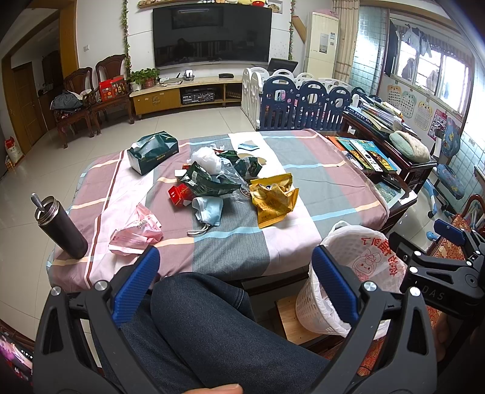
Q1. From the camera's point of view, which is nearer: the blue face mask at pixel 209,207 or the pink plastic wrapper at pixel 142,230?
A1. the pink plastic wrapper

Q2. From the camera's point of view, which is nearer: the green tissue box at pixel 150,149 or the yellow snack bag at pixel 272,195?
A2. the yellow snack bag

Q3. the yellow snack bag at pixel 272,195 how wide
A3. 10.0 cm

